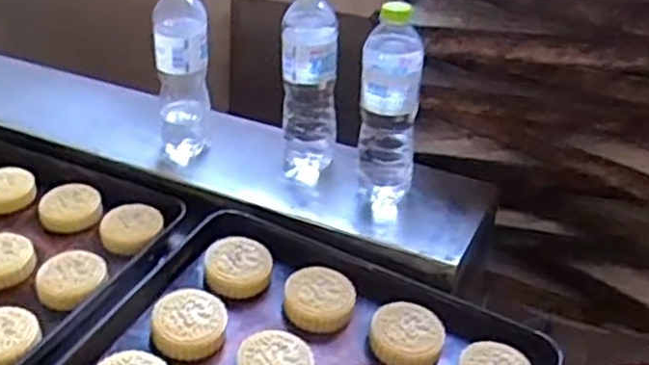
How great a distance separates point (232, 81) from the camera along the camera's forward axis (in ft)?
5.655

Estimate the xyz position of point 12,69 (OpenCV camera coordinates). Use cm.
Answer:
(-50.8, -18.3, 117.9)

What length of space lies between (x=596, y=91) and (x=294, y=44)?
1.321 ft

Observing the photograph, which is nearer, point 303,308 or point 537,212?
point 303,308

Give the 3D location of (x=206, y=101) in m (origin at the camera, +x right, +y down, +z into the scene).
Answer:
(-0.152, -0.104, 0.945)

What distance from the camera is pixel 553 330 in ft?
3.523

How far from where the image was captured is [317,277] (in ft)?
2.544

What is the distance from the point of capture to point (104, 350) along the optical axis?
0.693 metres

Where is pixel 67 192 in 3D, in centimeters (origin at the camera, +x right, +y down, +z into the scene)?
(-31.1, 1.2, 88.3)

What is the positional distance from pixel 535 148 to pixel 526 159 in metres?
0.019

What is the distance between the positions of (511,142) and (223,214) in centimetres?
42.4

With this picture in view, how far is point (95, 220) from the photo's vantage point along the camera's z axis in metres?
0.879

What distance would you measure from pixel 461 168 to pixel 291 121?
23.8cm

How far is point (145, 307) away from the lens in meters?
0.716

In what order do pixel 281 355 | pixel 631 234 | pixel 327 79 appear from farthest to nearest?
pixel 631 234
pixel 327 79
pixel 281 355

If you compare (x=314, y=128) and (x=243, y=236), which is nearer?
(x=243, y=236)

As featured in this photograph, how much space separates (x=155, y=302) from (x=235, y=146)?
313 mm

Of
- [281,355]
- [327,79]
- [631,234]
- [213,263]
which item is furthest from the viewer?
[631,234]

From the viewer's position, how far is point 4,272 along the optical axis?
776 millimetres

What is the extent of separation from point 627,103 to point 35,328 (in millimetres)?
749

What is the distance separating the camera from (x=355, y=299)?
0.768 metres

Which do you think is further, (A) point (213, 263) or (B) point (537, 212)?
(B) point (537, 212)

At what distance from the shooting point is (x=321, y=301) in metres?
0.745
